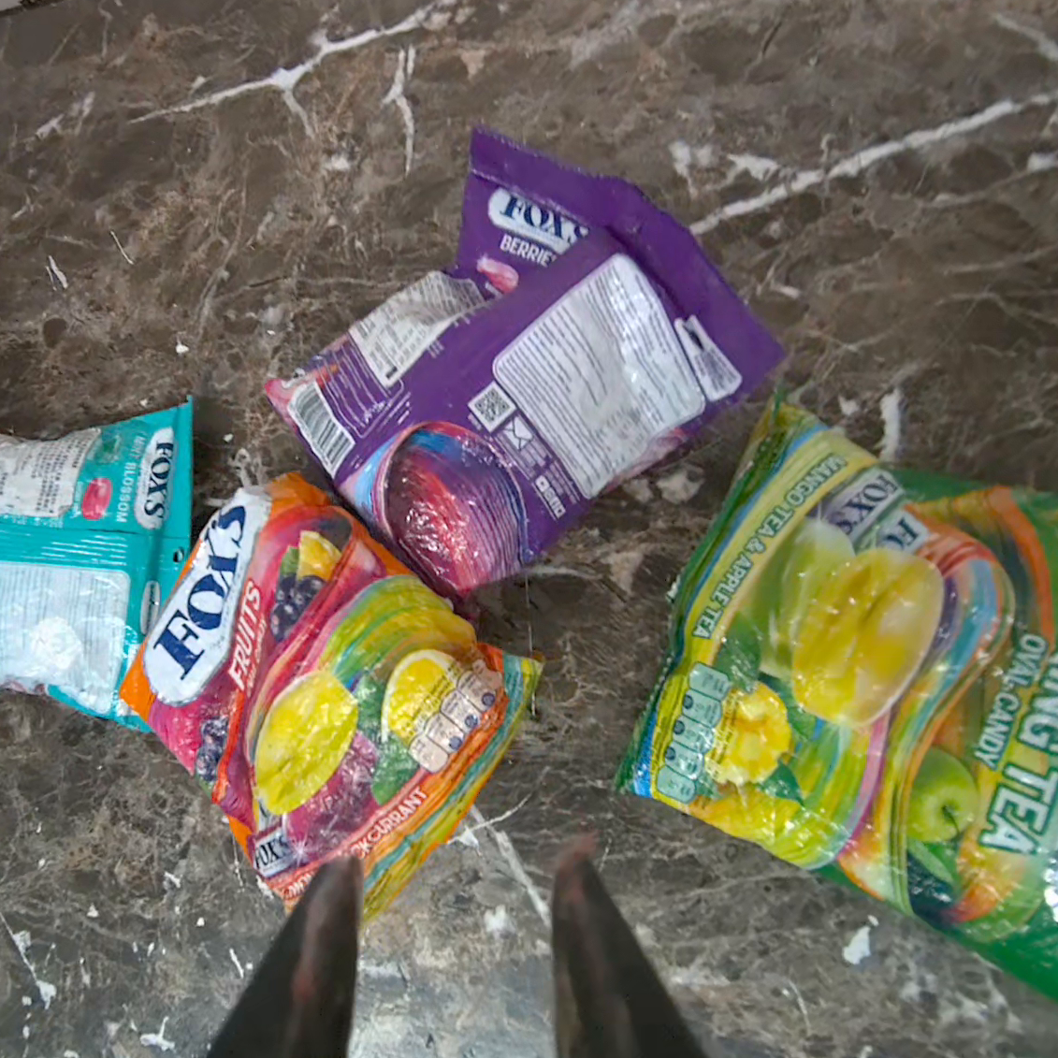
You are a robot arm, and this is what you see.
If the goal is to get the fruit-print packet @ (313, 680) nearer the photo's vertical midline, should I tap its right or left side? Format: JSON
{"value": "left"}
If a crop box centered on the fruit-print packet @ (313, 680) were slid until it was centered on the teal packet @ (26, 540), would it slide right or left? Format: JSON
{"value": "left"}
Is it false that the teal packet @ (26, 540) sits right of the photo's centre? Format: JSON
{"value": "yes"}
